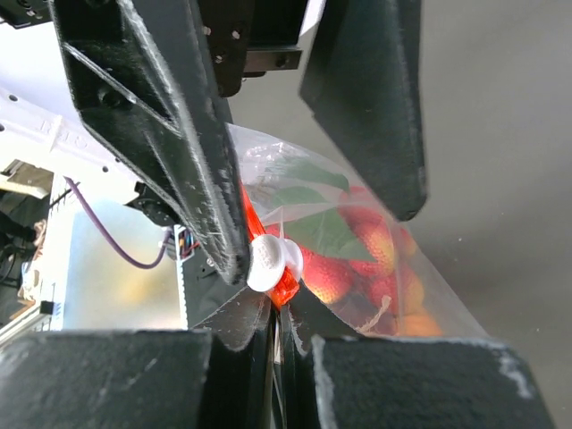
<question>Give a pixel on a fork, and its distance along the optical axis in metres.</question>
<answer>There isn't a fork in this view.</answer>
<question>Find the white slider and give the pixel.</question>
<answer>(273, 261)</answer>
